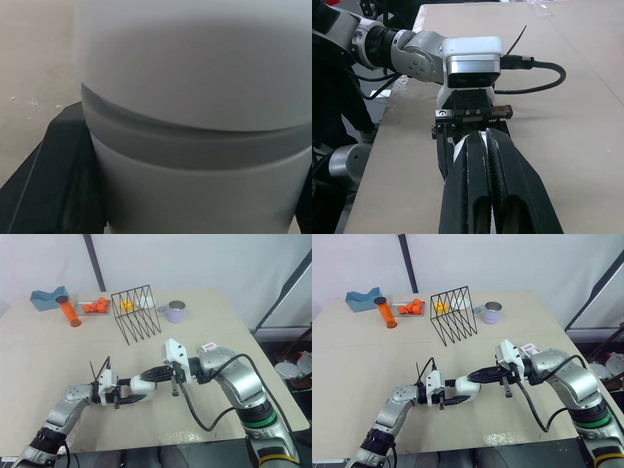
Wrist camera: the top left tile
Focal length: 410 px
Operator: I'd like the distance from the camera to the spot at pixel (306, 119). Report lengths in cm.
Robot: Looks like 6.2 centimeters.
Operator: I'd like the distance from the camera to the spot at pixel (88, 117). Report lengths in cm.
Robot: Looks like 6.9 centimeters.
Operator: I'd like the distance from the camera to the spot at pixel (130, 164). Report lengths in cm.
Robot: Looks like 6.7 centimeters.
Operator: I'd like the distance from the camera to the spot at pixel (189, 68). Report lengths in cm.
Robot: Looks like 5.5 centimeters.
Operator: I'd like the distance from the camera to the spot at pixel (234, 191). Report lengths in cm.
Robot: Looks like 6.6 centimeters.
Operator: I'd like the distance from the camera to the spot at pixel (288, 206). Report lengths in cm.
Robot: Looks like 7.7 centimeters.
